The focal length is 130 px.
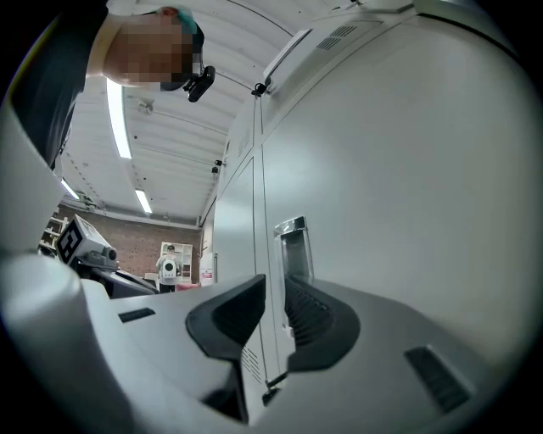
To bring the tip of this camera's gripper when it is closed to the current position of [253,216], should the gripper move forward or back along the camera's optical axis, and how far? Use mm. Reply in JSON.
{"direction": "forward", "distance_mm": 69}

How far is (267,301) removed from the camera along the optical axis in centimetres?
12.1

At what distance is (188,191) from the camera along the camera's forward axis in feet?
8.64

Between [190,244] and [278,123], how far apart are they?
3592 millimetres

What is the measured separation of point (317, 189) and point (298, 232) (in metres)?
0.04

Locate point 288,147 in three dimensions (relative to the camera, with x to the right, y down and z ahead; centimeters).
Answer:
(1.8, -7.3, 13.1)

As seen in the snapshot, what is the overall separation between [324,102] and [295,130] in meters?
0.04

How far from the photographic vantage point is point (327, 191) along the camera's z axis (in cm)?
8.7

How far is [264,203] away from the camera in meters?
0.15

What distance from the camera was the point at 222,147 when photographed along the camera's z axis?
1.86 m

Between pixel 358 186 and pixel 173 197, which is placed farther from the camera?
pixel 173 197

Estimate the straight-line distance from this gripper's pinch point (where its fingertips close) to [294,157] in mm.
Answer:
115

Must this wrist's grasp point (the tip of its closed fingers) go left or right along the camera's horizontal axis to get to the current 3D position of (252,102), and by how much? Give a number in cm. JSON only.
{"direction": "left", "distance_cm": 5.5}

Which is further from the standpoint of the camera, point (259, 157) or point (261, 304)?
point (259, 157)

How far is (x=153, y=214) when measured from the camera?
256.0 cm

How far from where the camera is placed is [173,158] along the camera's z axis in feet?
5.86

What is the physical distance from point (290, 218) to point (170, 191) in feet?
10.87

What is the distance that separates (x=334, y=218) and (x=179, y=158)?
102.27 inches

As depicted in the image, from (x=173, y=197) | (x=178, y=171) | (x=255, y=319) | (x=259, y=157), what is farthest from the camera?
(x=173, y=197)

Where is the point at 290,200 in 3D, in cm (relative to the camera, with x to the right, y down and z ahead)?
(1.6, -1.3, 11.8)

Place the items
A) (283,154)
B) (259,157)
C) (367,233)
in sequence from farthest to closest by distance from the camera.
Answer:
(259,157) → (283,154) → (367,233)

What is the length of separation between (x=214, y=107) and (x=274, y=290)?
6.469ft

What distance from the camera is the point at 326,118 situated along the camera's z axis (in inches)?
3.64

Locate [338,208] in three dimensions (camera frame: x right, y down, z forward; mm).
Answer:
(42, -4, 78)

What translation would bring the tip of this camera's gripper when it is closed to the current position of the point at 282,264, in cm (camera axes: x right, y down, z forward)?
(1.6, -0.4, 1.6)

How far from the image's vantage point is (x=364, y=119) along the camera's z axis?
0.07 m

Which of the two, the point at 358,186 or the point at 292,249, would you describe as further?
the point at 292,249
